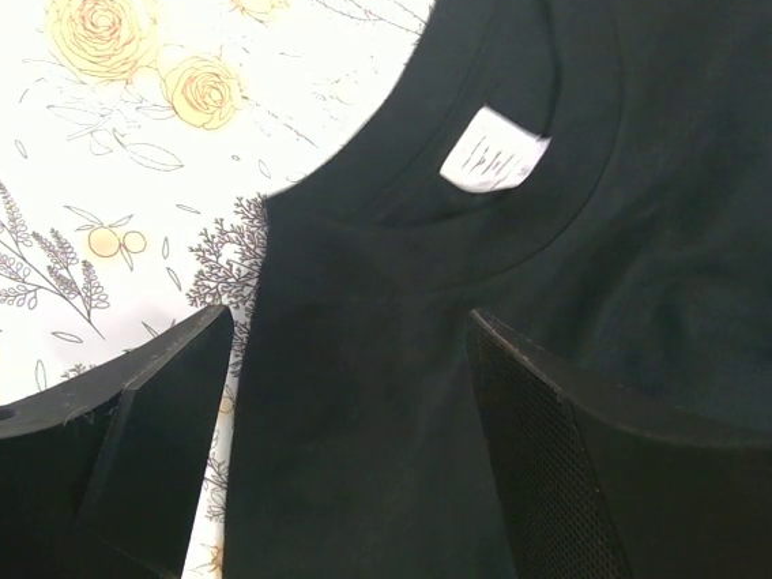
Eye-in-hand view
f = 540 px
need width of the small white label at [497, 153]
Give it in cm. ~3.0 cm
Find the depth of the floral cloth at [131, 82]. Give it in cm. ~19.0 cm
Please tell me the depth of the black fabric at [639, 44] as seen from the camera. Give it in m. ~0.212 m
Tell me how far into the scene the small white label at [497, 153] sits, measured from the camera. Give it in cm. ~21.0 cm
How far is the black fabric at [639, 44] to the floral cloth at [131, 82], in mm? ~197 mm
